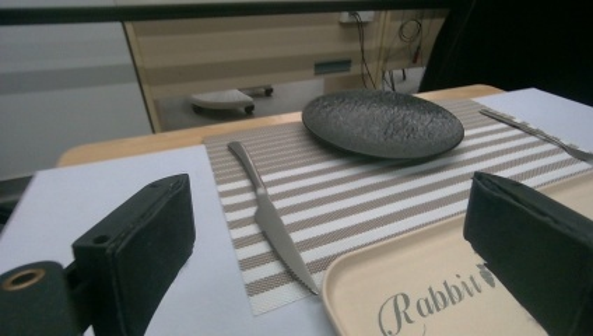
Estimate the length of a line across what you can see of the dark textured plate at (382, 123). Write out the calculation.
Physical size ≈ 20.1 cm
Edge pixels: (302, 114), (463, 134)
Size in the image = sqrt((463 - 302)^2 + (134 - 114)^2) = 162 px
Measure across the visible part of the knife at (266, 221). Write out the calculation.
Physical size ≈ 2.0 cm
Edge pixels: (259, 226), (279, 215)
Size in the image = sqrt((279 - 259)^2 + (226 - 215)^2) = 23 px
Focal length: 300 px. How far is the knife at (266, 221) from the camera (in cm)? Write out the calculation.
Distance = focal length * physical size / size in the image = 300 * 2.0 / 23 = 26.1 cm
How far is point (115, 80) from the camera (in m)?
1.165
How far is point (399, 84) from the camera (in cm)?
189.7
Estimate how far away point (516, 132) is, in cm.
42.4
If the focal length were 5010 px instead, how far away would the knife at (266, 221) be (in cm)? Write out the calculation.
Distance = focal length * physical size / size in the image = 5010 * 2.0 / 23 = 435.7 cm
